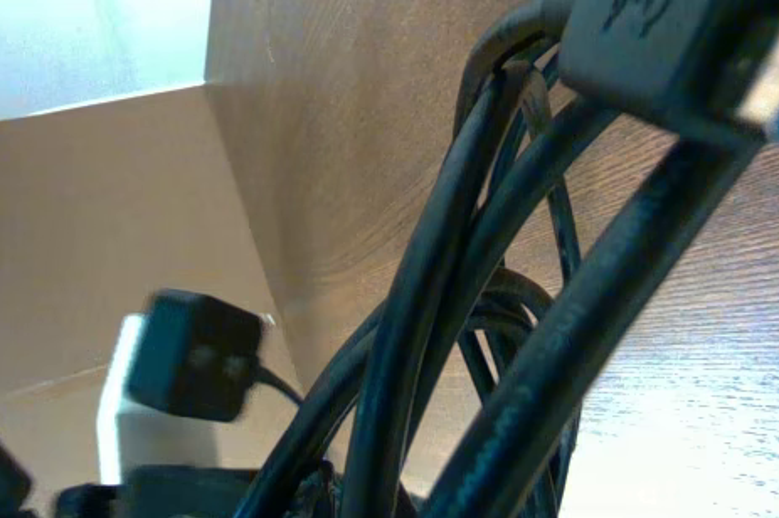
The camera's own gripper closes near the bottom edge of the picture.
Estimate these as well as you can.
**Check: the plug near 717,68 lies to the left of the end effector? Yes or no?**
no

